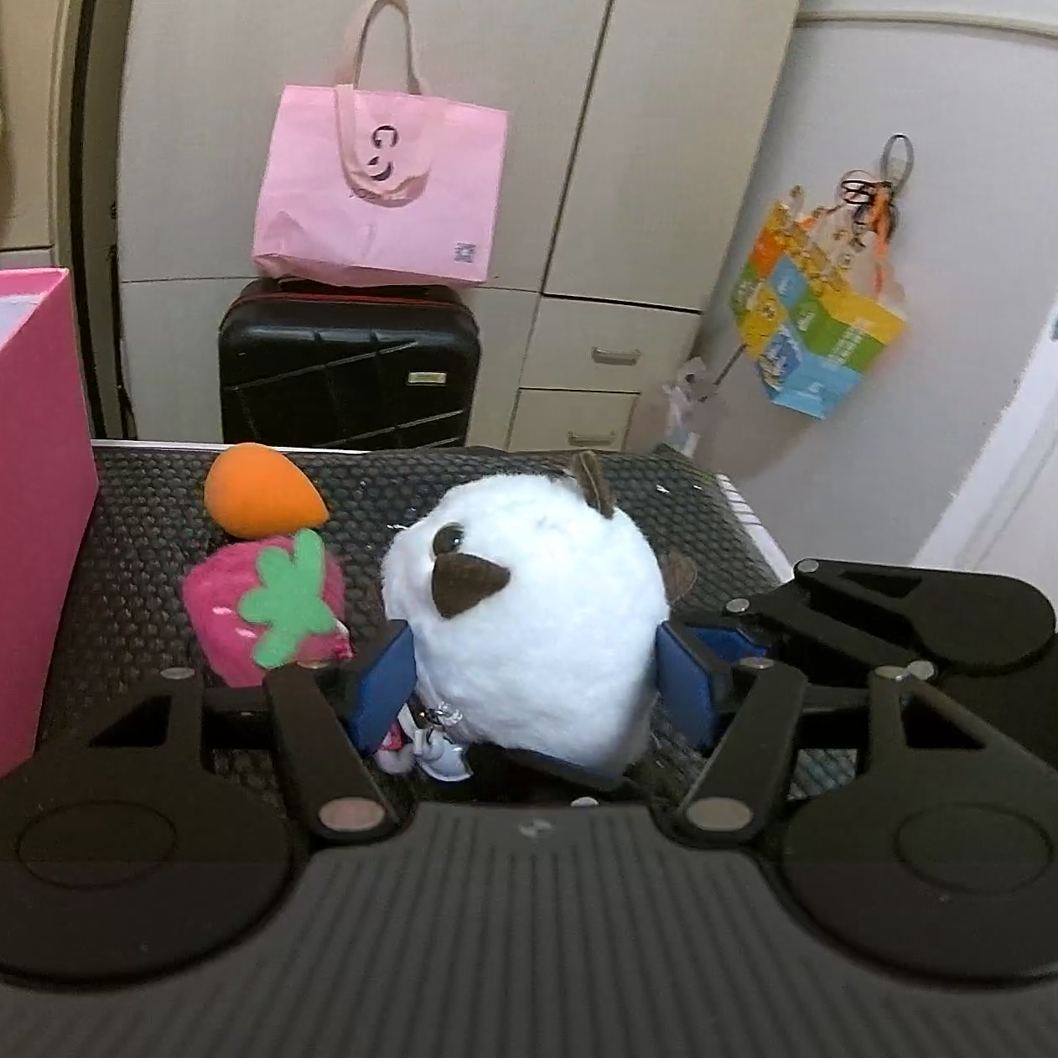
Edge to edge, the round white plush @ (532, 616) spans 7.0 centimeters.
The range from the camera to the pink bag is 72.6 centimeters.
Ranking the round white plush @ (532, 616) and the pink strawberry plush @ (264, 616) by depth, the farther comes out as the pink strawberry plush.
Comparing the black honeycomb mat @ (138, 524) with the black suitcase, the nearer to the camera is the black honeycomb mat.
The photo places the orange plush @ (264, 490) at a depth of 23.3 centimeters.
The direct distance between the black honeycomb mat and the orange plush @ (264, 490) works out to 7.1 centimeters.
